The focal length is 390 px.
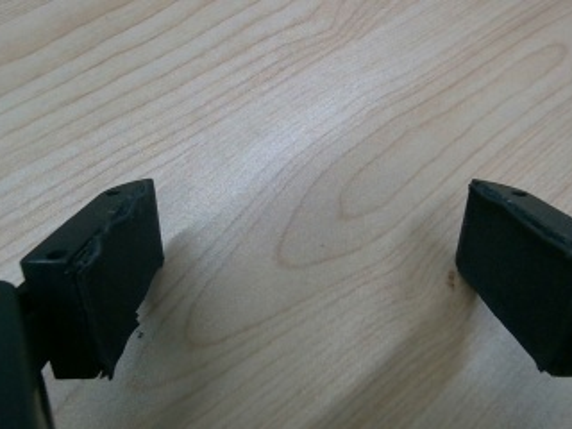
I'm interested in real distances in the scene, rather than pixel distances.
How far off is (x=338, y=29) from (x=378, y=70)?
2.2 cm

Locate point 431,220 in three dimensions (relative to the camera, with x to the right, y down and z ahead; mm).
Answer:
(40, 2, 106)

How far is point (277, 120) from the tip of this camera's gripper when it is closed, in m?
0.04

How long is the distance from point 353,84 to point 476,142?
42mm

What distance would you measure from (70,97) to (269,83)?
6.3 centimetres

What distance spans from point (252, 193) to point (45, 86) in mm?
78

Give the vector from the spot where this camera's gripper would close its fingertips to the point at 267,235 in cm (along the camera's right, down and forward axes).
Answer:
(-1.5, -0.1, -0.8)

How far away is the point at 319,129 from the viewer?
117 mm

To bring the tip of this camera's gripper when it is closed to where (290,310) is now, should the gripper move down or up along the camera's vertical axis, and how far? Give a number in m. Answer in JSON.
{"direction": "down", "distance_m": 0.017}

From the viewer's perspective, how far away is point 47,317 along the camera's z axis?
61mm

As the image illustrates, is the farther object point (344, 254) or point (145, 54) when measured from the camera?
point (145, 54)

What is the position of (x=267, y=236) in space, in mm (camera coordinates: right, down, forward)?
(-5, 6, 104)

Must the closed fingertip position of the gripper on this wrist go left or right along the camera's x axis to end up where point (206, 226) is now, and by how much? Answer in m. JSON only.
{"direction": "left", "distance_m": 0.031}

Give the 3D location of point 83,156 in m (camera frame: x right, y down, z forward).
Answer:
(-0.059, -0.017, 0.111)

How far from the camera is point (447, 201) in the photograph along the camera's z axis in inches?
4.26

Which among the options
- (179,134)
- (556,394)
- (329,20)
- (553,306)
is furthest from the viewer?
(329,20)

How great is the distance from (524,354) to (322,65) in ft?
0.33

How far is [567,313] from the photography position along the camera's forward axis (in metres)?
0.06

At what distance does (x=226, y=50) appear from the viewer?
130mm

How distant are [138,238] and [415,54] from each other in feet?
0.36

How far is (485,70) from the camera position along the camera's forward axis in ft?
0.42

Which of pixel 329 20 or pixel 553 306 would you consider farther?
pixel 329 20

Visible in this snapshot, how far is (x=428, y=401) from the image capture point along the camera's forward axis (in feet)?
0.29

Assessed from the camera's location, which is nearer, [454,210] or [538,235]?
[538,235]

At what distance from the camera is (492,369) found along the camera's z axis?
9.2 cm

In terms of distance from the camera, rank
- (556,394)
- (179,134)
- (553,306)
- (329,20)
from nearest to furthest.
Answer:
(553,306), (556,394), (179,134), (329,20)

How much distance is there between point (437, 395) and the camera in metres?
0.09
